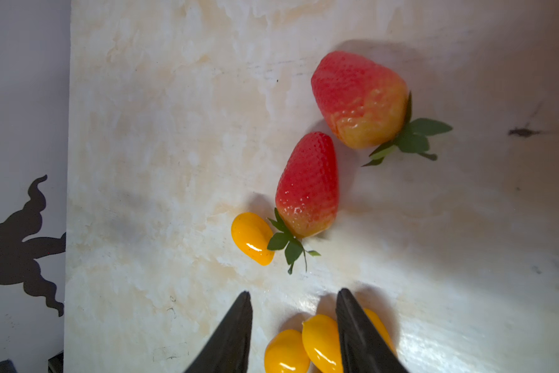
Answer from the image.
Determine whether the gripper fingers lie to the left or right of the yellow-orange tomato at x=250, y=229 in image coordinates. Right.
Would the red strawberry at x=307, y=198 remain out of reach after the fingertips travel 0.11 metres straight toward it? No.
